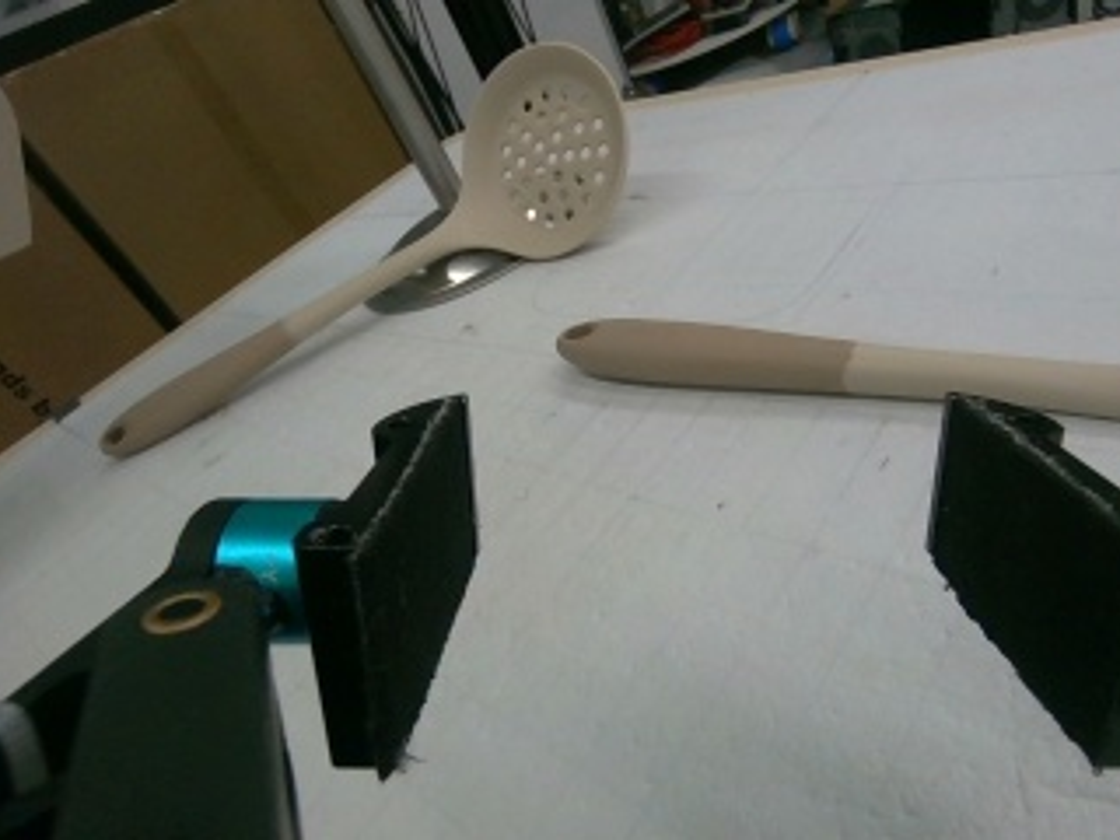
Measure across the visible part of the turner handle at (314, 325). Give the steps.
True span ≈ 21.4 cm
Endpoints: (101, 447), (454, 246)
Apparent span = √((454 − 101)² + (447 − 246)²) = 406 px
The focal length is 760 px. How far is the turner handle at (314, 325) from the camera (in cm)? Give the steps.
Distance from the camera = focal length × true span / apparent span = 760 × 21.4 / 406 = 40.1 cm
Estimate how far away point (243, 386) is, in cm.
40.5
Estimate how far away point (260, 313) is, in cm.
51.1
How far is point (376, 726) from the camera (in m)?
0.072
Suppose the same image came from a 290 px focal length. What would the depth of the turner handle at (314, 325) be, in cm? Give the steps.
Distance from the camera = focal length × true span / apparent span = 290 × 21.4 / 406 = 15.3 cm
